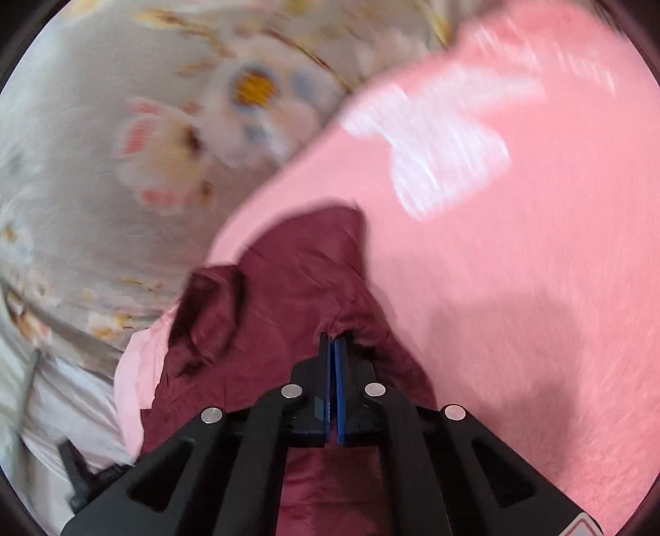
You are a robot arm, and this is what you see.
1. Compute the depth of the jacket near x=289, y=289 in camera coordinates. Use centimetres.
about 23 cm
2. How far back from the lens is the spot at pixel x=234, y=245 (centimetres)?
about 40 cm
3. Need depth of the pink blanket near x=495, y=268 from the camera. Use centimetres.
about 13 cm
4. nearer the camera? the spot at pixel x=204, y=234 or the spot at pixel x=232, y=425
the spot at pixel x=232, y=425
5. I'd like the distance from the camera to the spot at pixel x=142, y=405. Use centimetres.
about 43 cm
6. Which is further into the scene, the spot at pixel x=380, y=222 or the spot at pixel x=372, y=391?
the spot at pixel x=380, y=222
